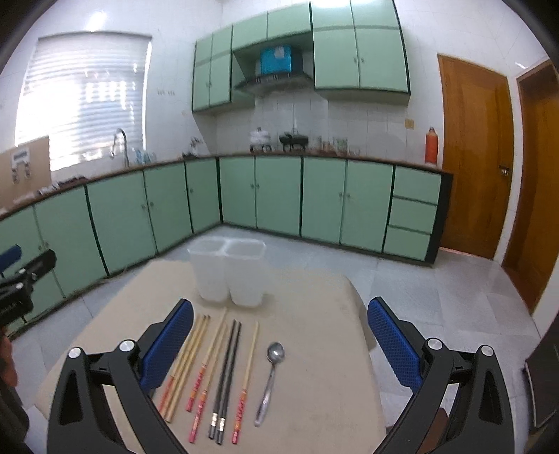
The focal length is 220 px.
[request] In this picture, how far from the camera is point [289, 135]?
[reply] 1.84 m
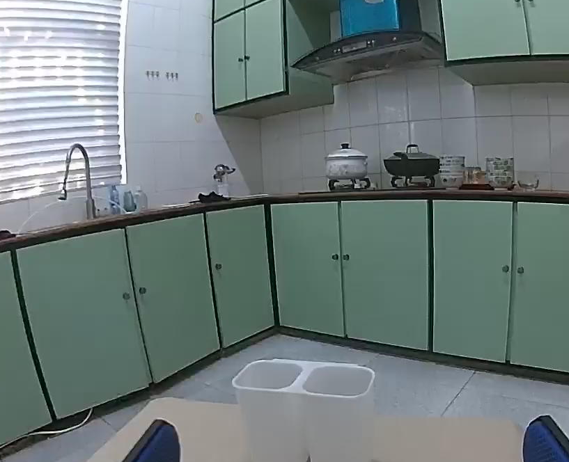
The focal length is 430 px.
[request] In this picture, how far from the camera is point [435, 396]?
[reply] 1.50 m
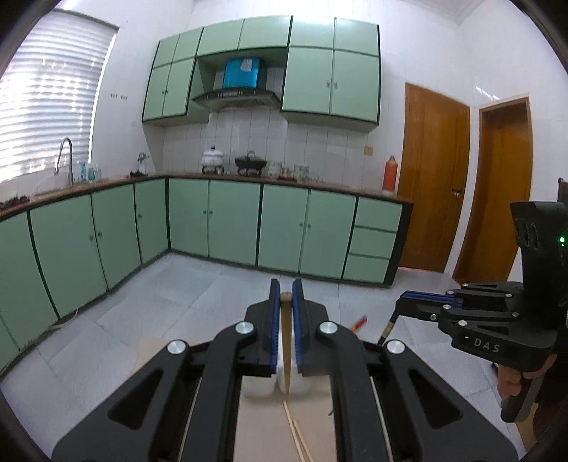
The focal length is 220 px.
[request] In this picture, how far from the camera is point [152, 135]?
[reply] 2.01 m
